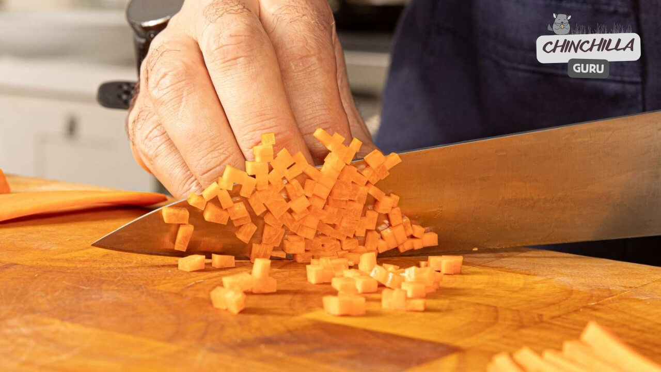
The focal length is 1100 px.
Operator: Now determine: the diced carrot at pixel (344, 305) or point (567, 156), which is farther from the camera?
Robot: point (567, 156)
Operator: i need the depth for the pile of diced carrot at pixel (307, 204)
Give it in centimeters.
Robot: ~37.2 centimeters
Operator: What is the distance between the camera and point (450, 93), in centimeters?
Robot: ~55.3 centimeters
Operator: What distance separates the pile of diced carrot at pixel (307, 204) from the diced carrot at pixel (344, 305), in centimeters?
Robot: ~5.5 centimeters
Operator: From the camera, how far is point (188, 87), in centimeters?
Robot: ~39.0 centimeters
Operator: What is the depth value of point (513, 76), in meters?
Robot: ~0.509 meters
